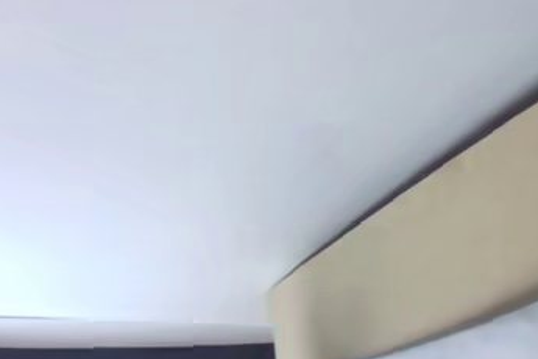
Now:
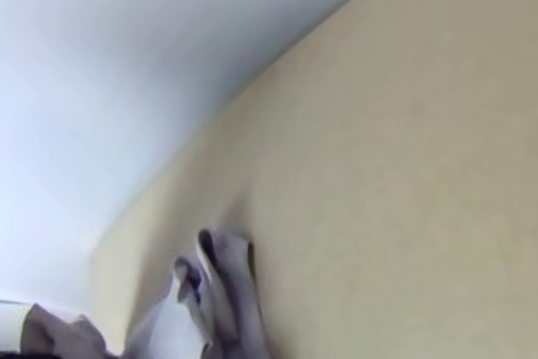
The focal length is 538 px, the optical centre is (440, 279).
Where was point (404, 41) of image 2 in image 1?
out of view
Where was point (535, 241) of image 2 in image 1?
out of view
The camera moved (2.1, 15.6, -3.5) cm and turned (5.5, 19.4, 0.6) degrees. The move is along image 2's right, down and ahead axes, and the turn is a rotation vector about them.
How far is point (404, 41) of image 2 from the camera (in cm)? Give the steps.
Match in image 1: out of view, so can't triangulate
Depth by eye ≈ 39.3 cm
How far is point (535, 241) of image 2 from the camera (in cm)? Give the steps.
Match in image 1: out of view, so can't triangulate
Depth by eye ≈ 31.8 cm
